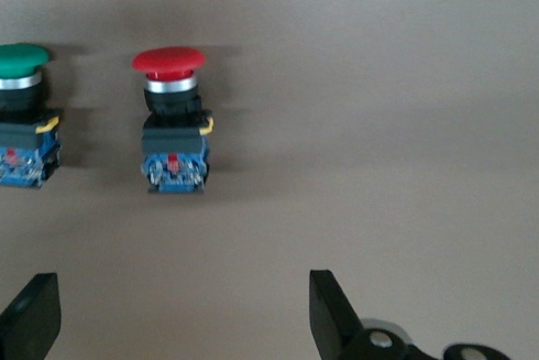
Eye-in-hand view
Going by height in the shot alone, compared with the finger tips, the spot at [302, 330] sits lower.
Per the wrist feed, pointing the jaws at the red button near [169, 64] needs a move up.
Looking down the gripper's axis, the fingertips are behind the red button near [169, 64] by 6.5 cm.
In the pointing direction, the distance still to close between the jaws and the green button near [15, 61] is 7.6 cm.
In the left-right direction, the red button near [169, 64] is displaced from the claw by 1.1 cm left.
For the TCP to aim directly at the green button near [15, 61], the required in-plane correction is 9.4 cm left and 8.6 cm up.
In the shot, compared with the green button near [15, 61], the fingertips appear lower.
